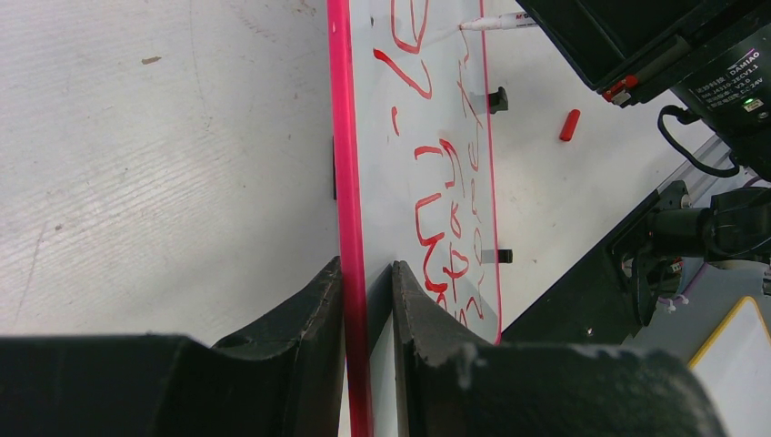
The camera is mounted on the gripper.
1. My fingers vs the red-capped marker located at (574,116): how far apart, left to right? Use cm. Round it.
22 cm right
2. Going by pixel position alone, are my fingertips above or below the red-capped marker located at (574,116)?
below
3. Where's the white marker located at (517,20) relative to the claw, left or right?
right
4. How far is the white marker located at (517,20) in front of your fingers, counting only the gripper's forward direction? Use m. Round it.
0.18 m
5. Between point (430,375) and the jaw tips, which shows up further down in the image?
point (430,375)
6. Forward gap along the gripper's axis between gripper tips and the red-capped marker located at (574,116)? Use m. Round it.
0.31 m
